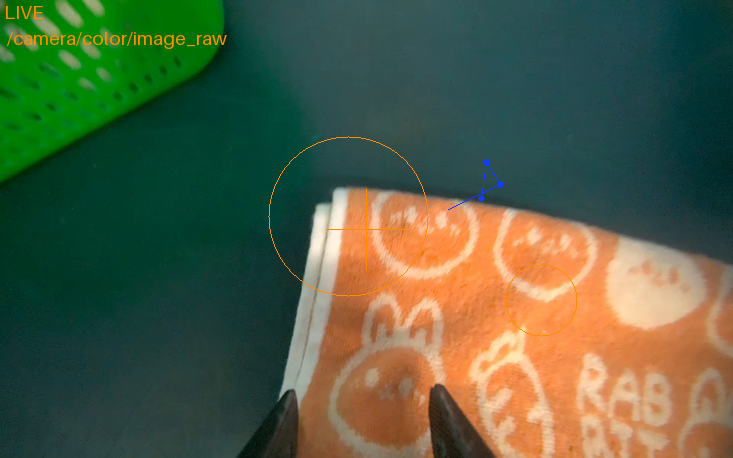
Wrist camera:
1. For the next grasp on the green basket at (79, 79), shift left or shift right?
left
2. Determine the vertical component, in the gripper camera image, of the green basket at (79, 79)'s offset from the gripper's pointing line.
9.6 cm up
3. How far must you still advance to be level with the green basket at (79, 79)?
about 5.1 cm
